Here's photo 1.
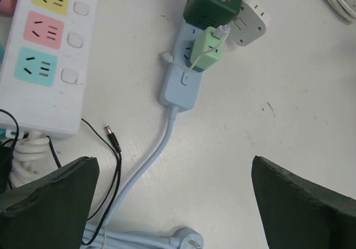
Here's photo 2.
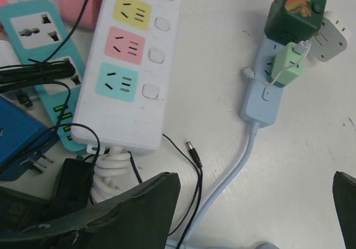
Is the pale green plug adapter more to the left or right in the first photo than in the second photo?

left

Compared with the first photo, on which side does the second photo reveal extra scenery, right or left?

left

